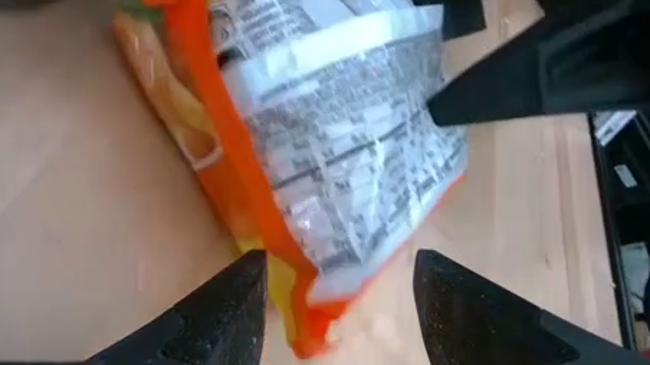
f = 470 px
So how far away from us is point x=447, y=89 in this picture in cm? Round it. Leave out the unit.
15

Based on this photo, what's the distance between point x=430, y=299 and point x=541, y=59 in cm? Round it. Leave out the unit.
9

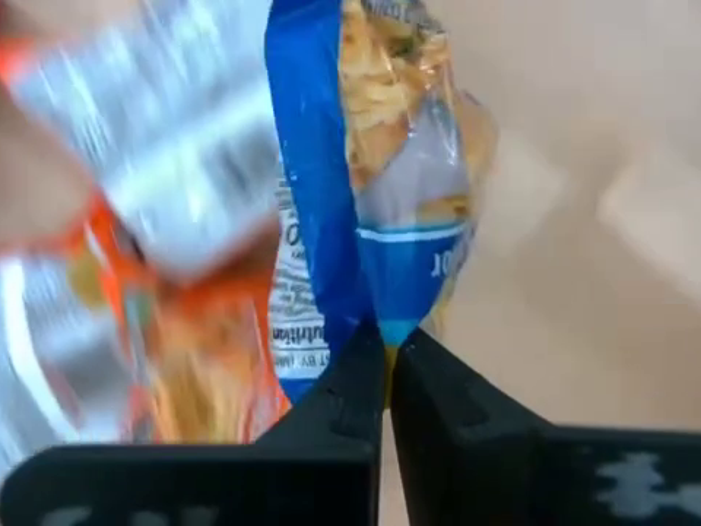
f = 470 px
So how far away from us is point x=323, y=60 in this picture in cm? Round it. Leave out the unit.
9

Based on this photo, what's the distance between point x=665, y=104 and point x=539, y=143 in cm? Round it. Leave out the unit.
5

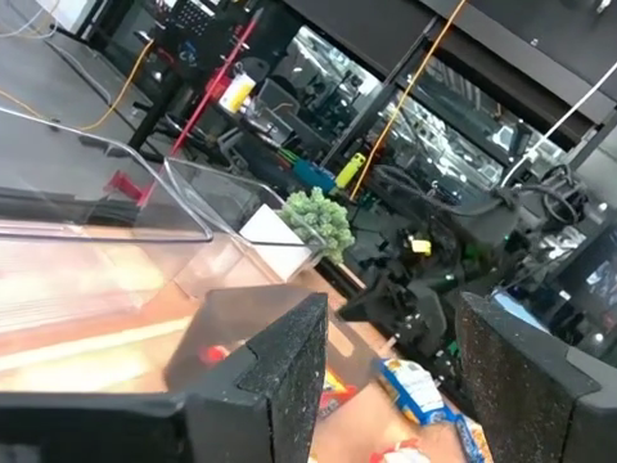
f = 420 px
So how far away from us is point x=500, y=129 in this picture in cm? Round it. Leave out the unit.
325

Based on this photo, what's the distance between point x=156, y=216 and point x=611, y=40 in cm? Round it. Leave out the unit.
358

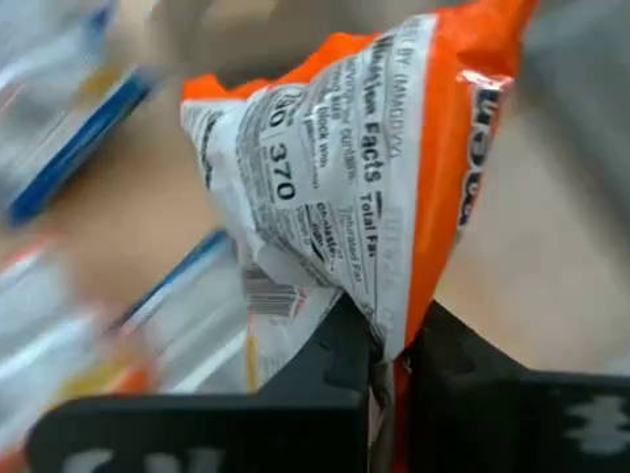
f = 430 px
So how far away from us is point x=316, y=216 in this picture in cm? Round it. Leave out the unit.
9

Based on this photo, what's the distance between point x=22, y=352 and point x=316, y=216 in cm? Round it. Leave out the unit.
23

